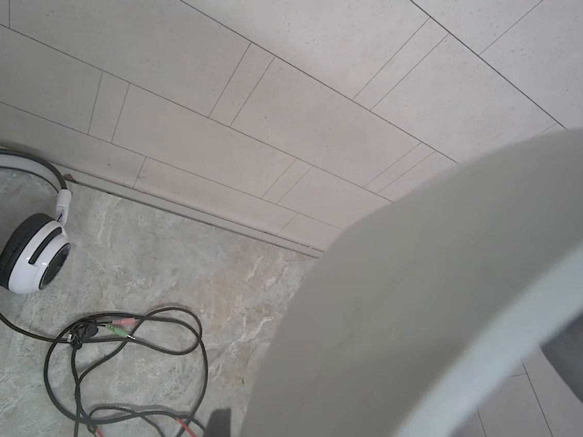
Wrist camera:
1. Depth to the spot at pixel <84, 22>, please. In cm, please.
Along the camera's viewing axis, the spot at pixel <84, 22> is 39.6 centimetres out.
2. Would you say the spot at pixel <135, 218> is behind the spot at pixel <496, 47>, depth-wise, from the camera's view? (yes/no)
yes
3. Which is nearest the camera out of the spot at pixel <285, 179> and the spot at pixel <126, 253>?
Of the spot at pixel <285, 179> and the spot at pixel <126, 253>, the lower depth value goes to the spot at pixel <126, 253>.
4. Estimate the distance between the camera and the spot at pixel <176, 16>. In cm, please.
Looking through the camera, the spot at pixel <176, 16> is about 40.8 centimetres away.
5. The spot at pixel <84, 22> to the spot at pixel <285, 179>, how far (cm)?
The vector from the spot at pixel <84, 22> to the spot at pixel <285, 179> has a length of 39.3 centimetres.
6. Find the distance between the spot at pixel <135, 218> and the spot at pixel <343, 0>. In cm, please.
The real-world distance between the spot at pixel <135, 218> and the spot at pixel <343, 0> is approximately 44.5 centimetres.
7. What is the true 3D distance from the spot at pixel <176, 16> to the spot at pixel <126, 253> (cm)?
The straight-line distance between the spot at pixel <176, 16> and the spot at pixel <126, 253> is 34.4 centimetres.
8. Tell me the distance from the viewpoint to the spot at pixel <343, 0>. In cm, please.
From where the picture was taken, the spot at pixel <343, 0> is about 42.5 centimetres away.
